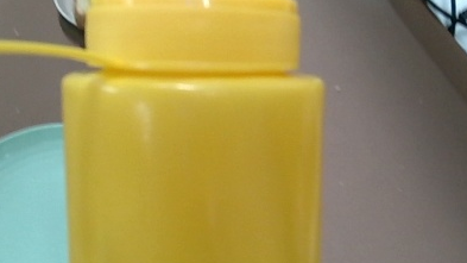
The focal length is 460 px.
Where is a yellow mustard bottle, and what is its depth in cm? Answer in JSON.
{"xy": [193, 142], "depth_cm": 7.3}
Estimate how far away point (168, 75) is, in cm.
7.6
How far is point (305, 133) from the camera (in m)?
0.081
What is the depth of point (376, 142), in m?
0.446
